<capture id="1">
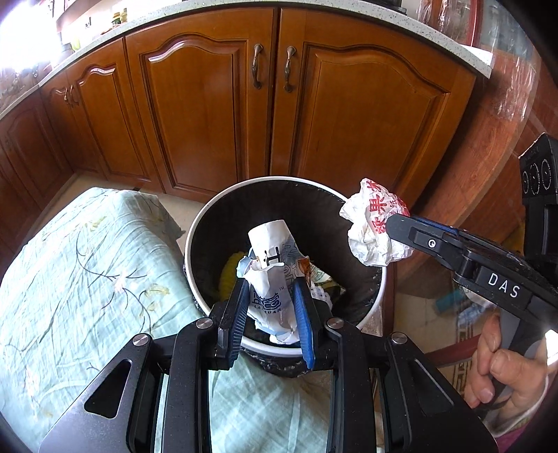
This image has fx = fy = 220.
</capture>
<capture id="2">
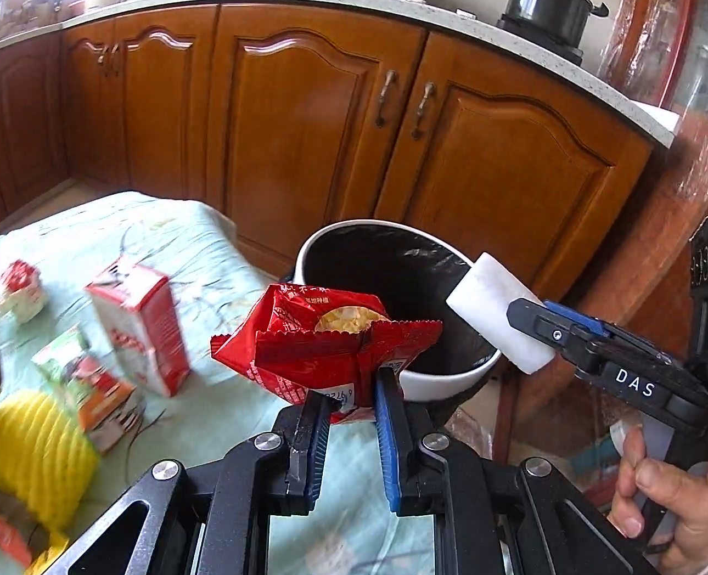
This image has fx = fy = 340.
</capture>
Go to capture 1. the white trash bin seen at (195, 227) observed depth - 0.20 m.
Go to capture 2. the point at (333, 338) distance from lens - 0.09 m.
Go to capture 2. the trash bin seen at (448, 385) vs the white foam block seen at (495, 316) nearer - The white foam block.
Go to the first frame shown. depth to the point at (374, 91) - 0.35 m.
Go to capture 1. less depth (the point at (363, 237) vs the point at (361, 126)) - The point at (363, 237).
